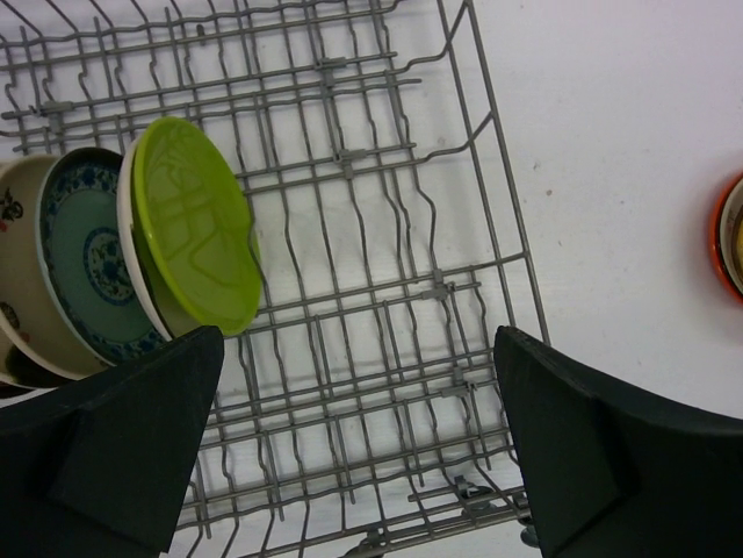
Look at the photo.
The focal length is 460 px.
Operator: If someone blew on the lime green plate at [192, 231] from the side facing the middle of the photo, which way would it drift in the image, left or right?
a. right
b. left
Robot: b. left
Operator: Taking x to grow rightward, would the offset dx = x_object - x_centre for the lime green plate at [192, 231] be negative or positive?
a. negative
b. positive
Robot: a. negative
